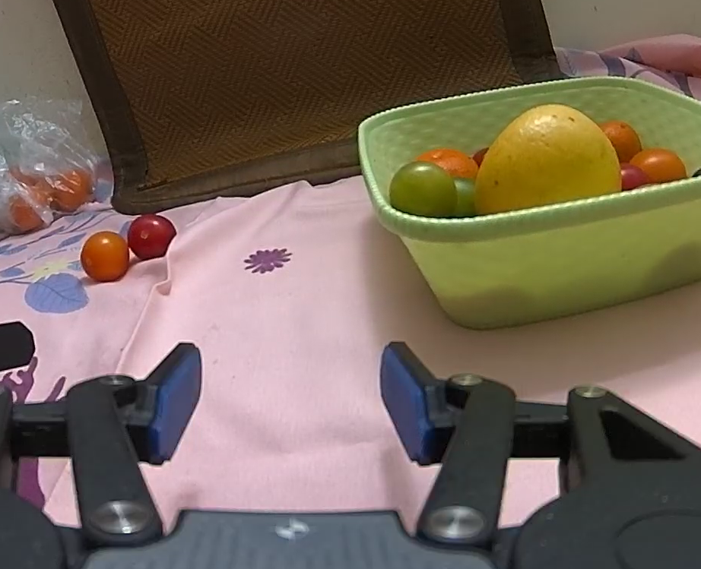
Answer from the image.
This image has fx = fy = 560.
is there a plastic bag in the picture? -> yes, there's a clear plastic bag on the left.
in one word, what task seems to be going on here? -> sorting
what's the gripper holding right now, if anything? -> nothing, it's empty
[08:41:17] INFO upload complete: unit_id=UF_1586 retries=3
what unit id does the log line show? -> the unit id is UF_1586.
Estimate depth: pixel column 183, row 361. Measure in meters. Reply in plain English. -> Roughly 0.120m.
